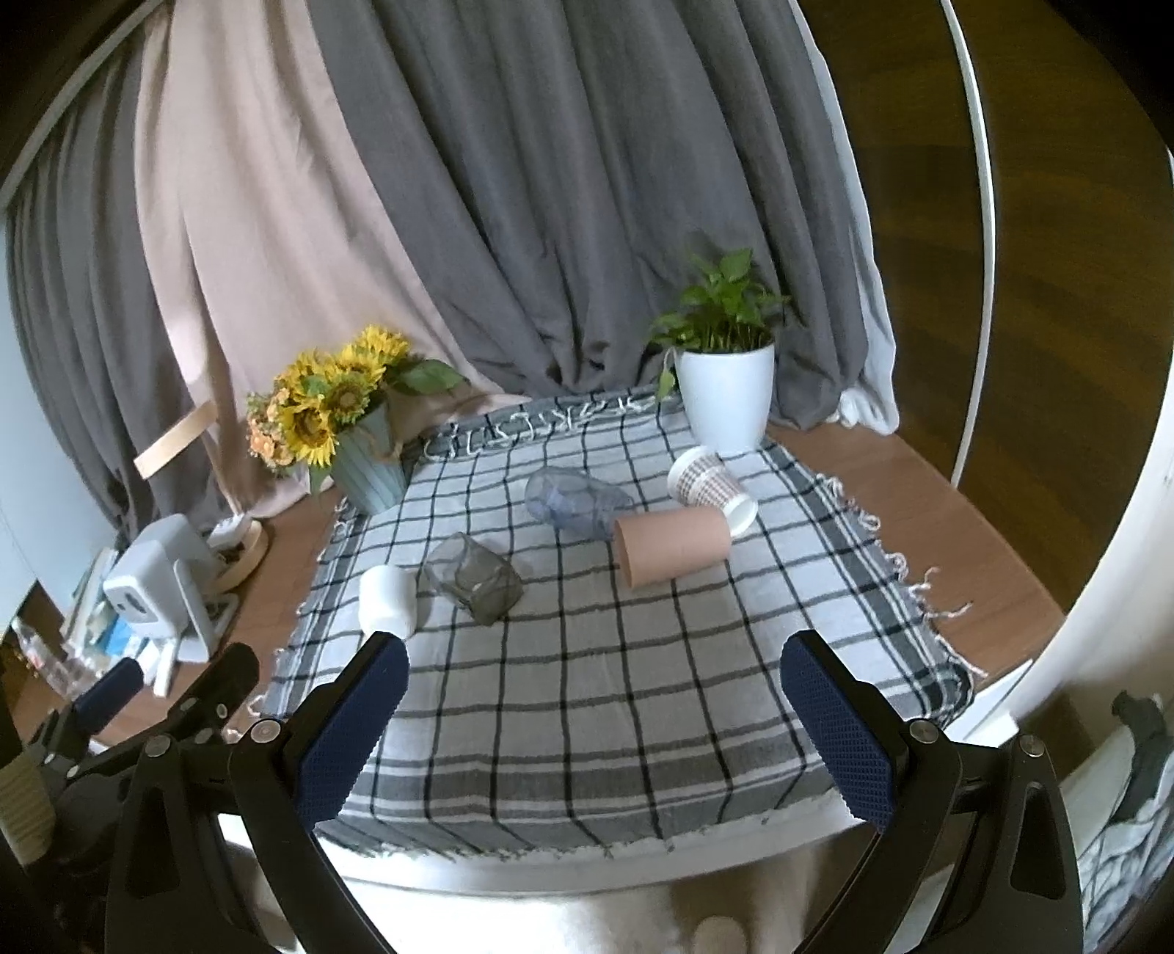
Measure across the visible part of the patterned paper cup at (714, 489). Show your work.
True size ≈ 11.0 cm
Edge pixels: (674, 462), (755, 516)
Size in pixels = √((755 − 674)² + (516 − 462)²) = 97 px
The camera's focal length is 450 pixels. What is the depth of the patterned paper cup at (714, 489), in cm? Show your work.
Depth = focal length × true size / size in pixels = 450 × 11.0 / 97 = 51.0 cm
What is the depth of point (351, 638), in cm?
45.8
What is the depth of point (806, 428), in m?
0.63
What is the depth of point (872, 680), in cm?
30.8
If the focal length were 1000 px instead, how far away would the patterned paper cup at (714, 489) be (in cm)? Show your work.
Depth = focal length × true size / size in pixels = 1000 × 11.0 / 97 = 113.4 cm
